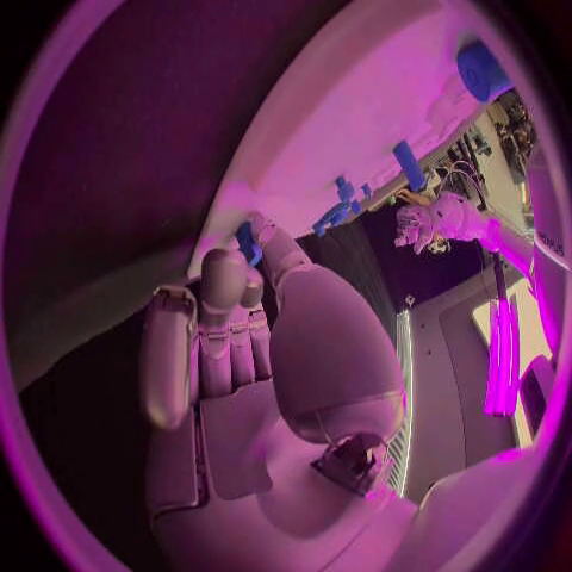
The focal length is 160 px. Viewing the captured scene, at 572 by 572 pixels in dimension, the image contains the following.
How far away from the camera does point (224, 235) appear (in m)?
0.125

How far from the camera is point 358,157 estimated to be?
9.5cm

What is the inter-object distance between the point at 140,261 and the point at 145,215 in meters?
0.038

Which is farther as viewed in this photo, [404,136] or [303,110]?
[404,136]

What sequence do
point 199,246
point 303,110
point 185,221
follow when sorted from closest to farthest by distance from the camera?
point 303,110 → point 185,221 → point 199,246

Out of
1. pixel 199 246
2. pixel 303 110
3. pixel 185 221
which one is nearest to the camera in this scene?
pixel 303 110

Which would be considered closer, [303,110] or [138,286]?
[303,110]

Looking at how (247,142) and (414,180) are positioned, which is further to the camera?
(414,180)

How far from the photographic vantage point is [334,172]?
9.8 centimetres

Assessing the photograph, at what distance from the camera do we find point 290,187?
3.46 inches

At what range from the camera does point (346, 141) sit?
0.070 m

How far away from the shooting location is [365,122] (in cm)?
6.0

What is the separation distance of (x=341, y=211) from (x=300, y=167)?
204mm

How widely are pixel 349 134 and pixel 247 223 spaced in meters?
0.090

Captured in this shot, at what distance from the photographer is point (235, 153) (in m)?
0.067

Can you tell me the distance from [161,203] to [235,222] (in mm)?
60

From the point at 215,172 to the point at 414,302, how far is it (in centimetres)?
317.3

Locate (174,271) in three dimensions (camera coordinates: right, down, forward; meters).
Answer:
(-0.097, -0.010, 0.128)

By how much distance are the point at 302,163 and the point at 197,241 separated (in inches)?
3.54

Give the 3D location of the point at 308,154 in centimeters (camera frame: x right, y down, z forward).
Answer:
(1.3, -5.0, 6.7)

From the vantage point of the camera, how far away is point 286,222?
18.7cm

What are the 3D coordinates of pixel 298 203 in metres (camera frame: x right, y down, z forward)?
(0.017, -0.066, 0.154)

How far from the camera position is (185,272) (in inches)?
5.73
